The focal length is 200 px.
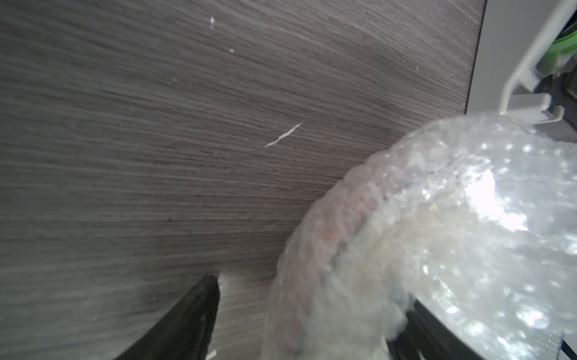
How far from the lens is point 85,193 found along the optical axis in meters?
0.075

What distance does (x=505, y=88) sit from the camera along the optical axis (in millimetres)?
150

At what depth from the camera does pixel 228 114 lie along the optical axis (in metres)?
0.093

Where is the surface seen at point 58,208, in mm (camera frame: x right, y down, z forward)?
(-85, 12, 73)

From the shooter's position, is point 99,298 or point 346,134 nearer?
point 99,298

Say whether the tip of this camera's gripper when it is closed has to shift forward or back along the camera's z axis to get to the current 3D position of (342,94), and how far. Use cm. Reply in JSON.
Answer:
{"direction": "forward", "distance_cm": 2.1}

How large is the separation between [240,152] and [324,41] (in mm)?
71

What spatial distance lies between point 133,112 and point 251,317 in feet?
0.358

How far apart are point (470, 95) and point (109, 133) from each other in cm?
24.2

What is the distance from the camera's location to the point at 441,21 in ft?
0.478

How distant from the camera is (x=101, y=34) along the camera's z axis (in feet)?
0.234

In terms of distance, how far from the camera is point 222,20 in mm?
87

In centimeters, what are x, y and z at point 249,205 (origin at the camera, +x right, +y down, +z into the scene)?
(-2.2, 1.5, 10.3)

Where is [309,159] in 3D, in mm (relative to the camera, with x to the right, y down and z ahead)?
(10, -8, 113)

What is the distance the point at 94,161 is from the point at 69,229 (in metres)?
0.025

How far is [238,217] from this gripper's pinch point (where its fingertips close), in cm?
4.1

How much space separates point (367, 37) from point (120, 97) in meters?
0.127

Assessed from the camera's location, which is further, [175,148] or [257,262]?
[257,262]

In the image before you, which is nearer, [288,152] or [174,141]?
[174,141]

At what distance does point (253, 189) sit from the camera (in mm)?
102

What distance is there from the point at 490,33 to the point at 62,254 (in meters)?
0.290

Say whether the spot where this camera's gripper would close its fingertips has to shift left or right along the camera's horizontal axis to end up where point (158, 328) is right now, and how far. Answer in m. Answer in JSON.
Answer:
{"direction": "left", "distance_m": 0.043}

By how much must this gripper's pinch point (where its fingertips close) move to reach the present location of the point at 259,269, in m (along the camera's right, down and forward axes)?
(-0.018, -0.002, 0.014)

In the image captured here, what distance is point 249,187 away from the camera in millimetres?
101

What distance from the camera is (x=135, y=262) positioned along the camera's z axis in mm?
85
